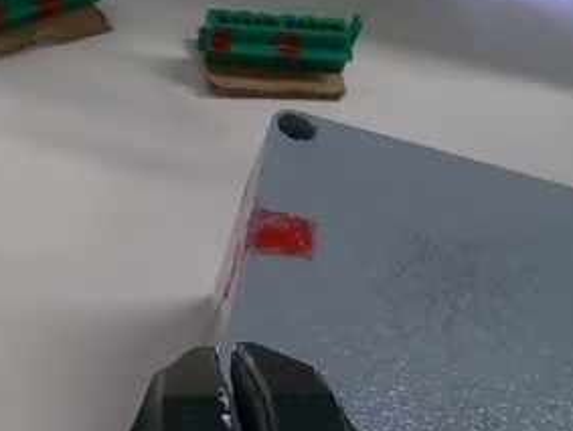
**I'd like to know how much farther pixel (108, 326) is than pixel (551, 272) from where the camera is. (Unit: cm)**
2.4 centimeters

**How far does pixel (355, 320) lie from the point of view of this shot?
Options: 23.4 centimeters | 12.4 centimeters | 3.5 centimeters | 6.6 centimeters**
12.4 centimeters

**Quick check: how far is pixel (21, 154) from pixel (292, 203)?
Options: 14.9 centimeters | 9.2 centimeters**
9.2 centimeters

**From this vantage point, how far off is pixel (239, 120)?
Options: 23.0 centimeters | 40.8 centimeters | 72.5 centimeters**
23.0 centimeters

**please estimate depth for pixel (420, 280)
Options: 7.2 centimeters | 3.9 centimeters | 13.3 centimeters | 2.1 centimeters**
13.3 centimeters

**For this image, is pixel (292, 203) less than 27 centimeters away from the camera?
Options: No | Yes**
Yes

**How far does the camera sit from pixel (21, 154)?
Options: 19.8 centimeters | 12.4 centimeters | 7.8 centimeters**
19.8 centimeters

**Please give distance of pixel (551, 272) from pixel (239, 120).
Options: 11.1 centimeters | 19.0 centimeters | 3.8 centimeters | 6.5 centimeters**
11.1 centimeters

